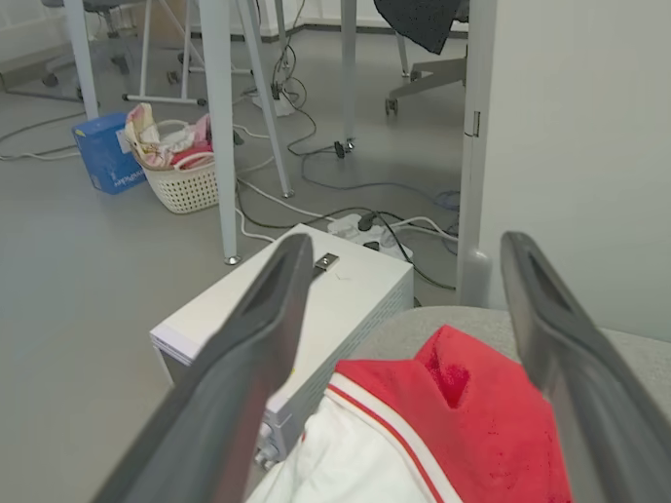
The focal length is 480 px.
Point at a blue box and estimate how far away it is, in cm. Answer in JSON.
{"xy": [116, 172], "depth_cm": 134.0}
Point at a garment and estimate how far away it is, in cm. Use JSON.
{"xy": [414, 495], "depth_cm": 25.9}
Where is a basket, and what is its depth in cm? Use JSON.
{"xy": [185, 188], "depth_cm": 122.6}
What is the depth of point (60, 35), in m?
2.498
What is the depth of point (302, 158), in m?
1.533
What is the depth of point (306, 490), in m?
0.269
